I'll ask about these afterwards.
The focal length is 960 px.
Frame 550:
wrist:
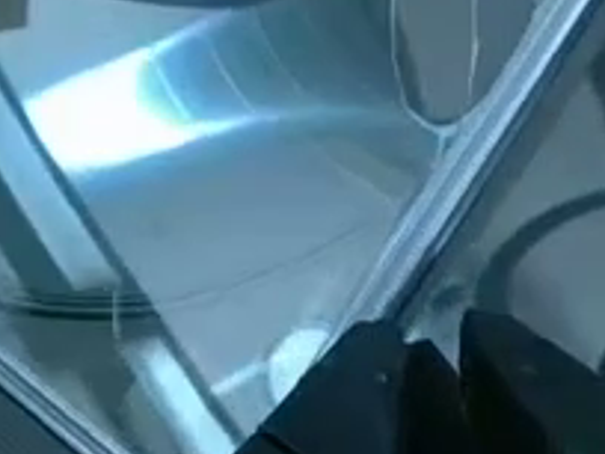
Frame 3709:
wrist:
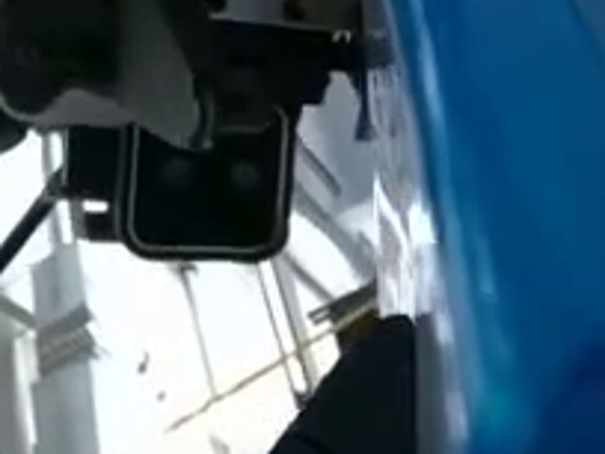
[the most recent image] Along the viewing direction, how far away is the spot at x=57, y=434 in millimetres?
3124
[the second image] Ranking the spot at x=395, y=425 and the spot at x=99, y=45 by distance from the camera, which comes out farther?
spot at x=99, y=45
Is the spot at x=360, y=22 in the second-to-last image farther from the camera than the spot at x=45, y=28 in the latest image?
no
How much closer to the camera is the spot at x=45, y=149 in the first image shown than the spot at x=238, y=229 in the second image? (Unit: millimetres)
126
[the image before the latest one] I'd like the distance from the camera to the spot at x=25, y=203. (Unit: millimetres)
137
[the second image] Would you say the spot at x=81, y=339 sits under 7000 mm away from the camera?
yes
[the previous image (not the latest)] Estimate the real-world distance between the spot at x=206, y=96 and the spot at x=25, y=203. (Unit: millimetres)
30
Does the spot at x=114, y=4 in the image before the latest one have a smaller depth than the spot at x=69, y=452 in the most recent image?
yes
